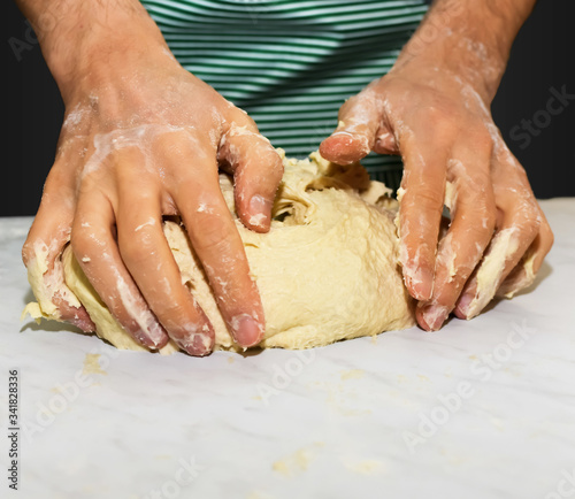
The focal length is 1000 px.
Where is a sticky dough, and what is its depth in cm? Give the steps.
Location: (294, 262)
Endpoints: (36, 314), (395, 245)
Size in the image = √((395 - 36)² + (314 - 245)²) = 366 px
Physical size ≈ 19.5 cm
Depth = focal length · physical size / size in the image = 1000 · 19.5 / 366 = 53.3 cm
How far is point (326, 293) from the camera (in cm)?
52.4
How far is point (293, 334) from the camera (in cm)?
52.4
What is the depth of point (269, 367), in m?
0.509
